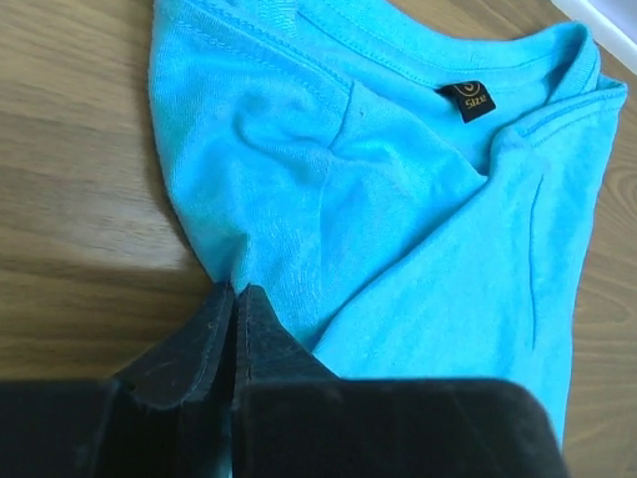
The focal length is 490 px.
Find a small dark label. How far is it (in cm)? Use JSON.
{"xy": [472, 99], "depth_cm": 18.9}
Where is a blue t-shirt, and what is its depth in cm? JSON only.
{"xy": [411, 239], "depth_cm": 18.4}
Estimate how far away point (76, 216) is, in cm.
12.9
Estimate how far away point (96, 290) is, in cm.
13.4
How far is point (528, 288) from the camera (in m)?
0.228
